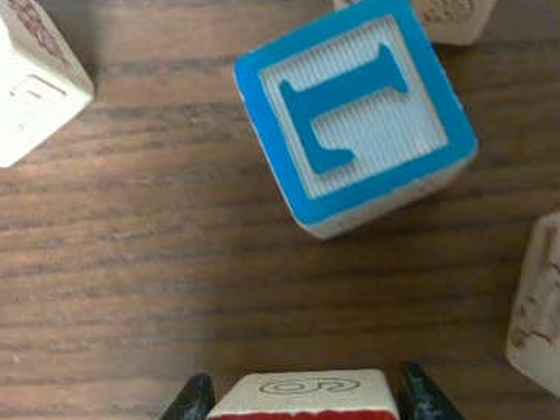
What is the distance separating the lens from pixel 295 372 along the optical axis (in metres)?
0.10

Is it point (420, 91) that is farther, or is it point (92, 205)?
point (92, 205)

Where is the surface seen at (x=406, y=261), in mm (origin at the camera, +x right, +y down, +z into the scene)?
(26, 11, 104)

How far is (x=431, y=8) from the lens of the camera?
94 mm

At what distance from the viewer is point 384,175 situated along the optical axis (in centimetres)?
7.6

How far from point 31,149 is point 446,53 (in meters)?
0.10

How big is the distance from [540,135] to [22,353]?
0.12 meters

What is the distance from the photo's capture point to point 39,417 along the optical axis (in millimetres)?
114

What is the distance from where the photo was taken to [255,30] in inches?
4.56

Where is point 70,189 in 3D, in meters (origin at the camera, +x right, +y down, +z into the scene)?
(-0.049, -0.005, 0.119)

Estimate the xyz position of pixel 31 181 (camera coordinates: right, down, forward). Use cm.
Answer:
(-5.9, -0.7, 12.1)

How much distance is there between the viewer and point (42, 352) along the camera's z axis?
11.5cm

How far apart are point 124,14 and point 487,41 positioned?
0.271ft

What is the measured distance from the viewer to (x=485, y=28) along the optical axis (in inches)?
4.21

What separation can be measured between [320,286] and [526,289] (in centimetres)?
4.0

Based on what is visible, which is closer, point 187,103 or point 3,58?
point 3,58

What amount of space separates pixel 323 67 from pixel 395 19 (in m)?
0.01

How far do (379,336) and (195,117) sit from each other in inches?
2.46

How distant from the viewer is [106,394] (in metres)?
0.11

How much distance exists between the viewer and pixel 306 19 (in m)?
0.11
